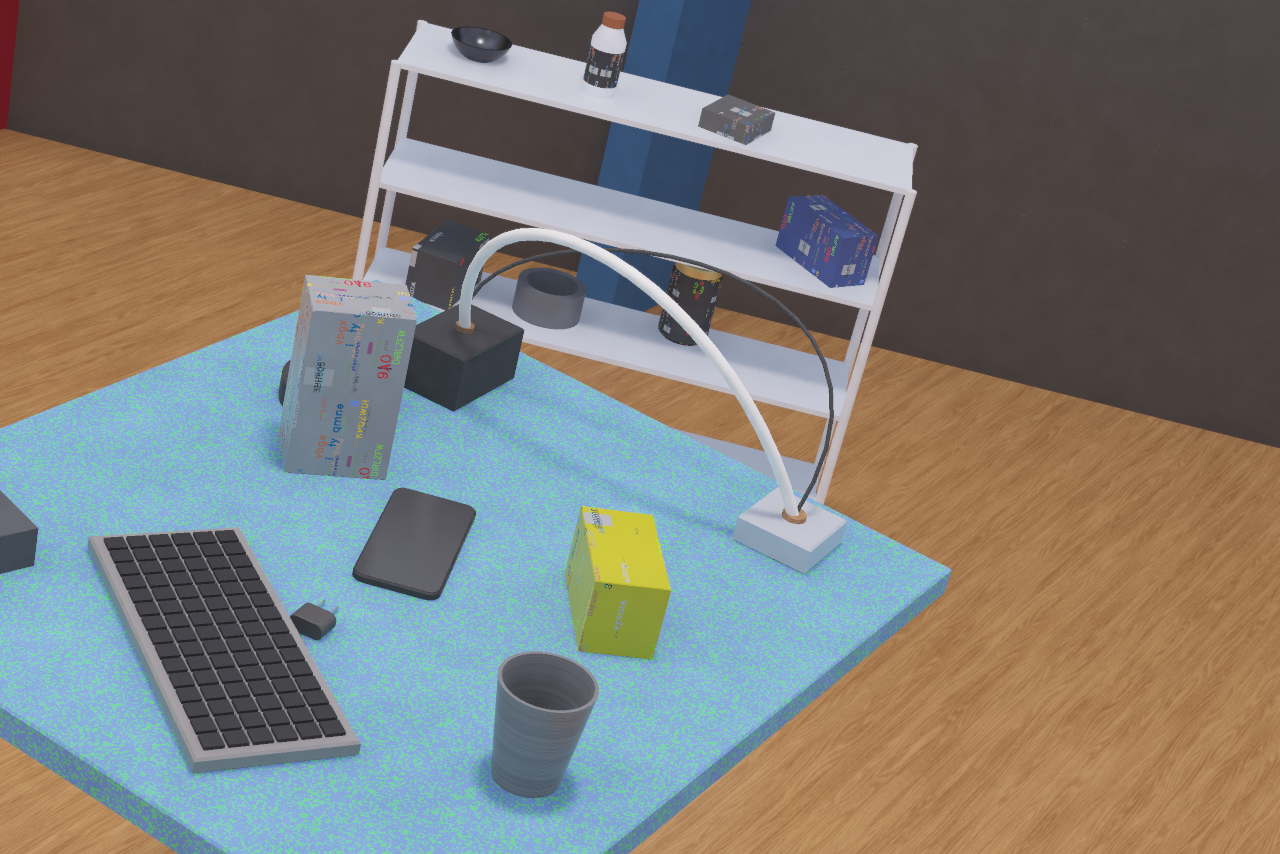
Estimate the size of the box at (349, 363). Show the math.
True size: about 17.8 cm
Endpoints: (331, 475), (363, 281)
Size in pixels = sqrt((363 - 331)^2 + (475 - 281)^2) = 197 px
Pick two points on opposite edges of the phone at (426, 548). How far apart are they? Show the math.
True size: about 8.0 cm
Endpoints: (375, 526), (455, 561)
Size in pixels = sqrt((455 - 375)^2 + (561 - 526)^2) = 87 px
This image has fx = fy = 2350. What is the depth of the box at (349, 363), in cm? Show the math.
Depth = focal length * true size / size in pixels = 2350 * 17.8 / 197 = 212.3 cm
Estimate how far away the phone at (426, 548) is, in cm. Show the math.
Depth = focal length * true size / size in pixels = 2350 * 8.0 / 87 = 216.1 cm
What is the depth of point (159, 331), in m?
4.195
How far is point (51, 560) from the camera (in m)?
1.915
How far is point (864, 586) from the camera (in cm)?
216.5
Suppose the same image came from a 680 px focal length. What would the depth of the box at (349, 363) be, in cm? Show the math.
Depth = focal length * true size / size in pixels = 680 * 17.8 / 197 = 61.4 cm
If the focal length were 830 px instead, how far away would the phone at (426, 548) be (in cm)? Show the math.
Depth = focal length * true size / size in pixels = 830 * 8.0 / 87 = 76.3 cm
